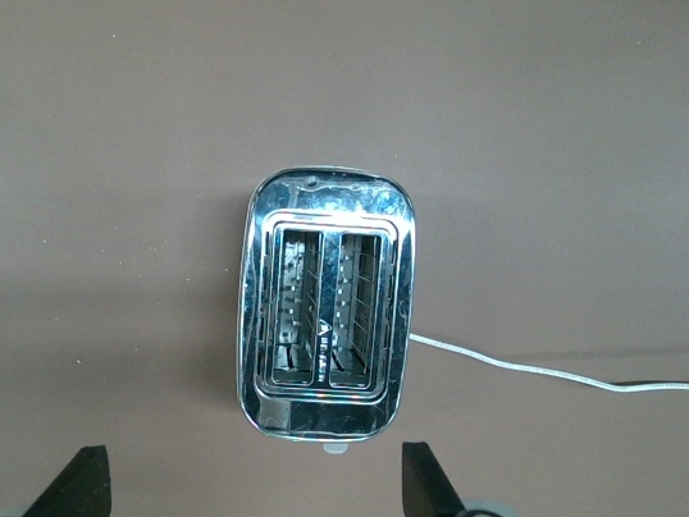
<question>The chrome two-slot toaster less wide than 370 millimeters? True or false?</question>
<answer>true</answer>
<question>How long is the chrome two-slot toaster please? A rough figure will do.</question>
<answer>around 246 millimeters</answer>
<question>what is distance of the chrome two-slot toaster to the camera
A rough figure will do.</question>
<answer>around 437 millimeters</answer>
